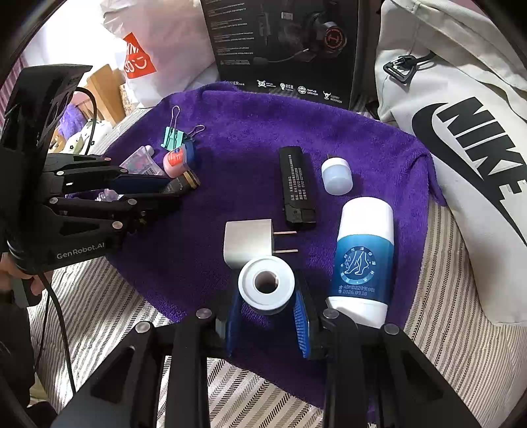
<question>If every pixel's x were replaced by width minus x, which side would the bottle at (361, 280) land on, left or right?</question>
<answer>left</answer>
<question>If the bottle at (361, 280) were nudged away from the picture's centre line, which way would it travel, left or right?</question>
<answer>right</answer>
